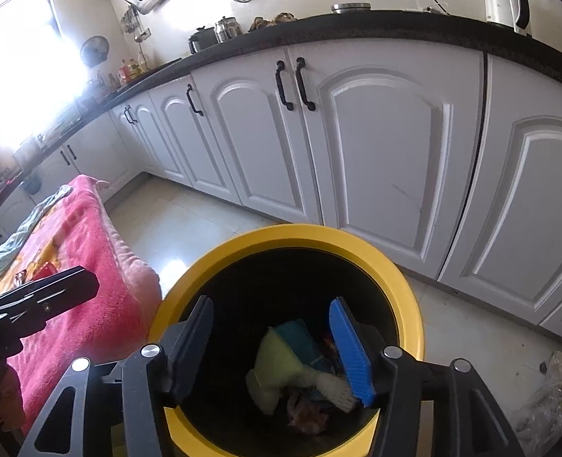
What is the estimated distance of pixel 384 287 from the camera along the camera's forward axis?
223 millimetres

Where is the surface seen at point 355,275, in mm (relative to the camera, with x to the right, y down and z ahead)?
(81, 50, 262)

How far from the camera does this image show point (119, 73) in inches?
58.55

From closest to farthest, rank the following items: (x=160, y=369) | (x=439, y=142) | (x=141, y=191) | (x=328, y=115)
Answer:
1. (x=160, y=369)
2. (x=439, y=142)
3. (x=328, y=115)
4. (x=141, y=191)

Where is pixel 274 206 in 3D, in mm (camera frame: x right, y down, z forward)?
(-24, -80, 907)

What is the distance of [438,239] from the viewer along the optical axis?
1.705 ft

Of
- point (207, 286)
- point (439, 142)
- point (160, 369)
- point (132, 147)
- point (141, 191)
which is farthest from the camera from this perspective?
point (141, 191)

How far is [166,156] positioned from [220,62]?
825mm

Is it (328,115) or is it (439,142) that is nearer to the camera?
(439,142)

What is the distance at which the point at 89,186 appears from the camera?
543 millimetres

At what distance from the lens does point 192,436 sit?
5.78 inches

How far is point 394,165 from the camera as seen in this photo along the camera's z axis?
1.584 feet

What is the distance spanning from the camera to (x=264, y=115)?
0.623 m

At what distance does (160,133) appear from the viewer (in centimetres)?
109.8

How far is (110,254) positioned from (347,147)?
0.504m

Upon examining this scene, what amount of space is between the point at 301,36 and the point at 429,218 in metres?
0.474

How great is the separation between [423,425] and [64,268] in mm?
811

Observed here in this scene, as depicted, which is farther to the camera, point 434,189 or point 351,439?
point 434,189

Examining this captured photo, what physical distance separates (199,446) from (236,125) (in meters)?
0.770

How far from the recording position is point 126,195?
1.685 meters

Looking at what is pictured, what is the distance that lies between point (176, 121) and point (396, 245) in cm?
93.9

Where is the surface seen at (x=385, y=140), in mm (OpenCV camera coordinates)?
(213, -181, 456)

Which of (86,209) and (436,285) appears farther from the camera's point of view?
(436,285)
